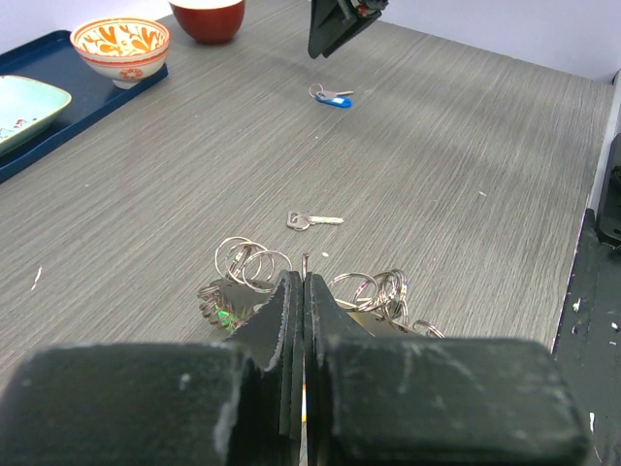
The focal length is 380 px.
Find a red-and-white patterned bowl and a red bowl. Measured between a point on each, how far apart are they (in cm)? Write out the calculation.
Red-and-white patterned bowl: at (120, 47), depth ~ 50.5 cm
Red bowl: at (207, 14), depth ~ 53.2 cm
Offset across the image ~ 12.4 cm
Depth offset = 53.2 - 50.5 = 2.7 cm
Total distance = sqrt(offset across the image**2 + depth offset**2) = sqrt(12.4**2 + 2.7**2) = 12.7 cm
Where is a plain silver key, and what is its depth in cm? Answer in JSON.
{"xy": [313, 220], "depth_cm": 35.7}
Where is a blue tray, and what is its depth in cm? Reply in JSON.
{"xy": [89, 95], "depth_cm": 48.1}
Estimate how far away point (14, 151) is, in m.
0.394
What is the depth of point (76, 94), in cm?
48.1
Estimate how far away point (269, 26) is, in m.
0.645
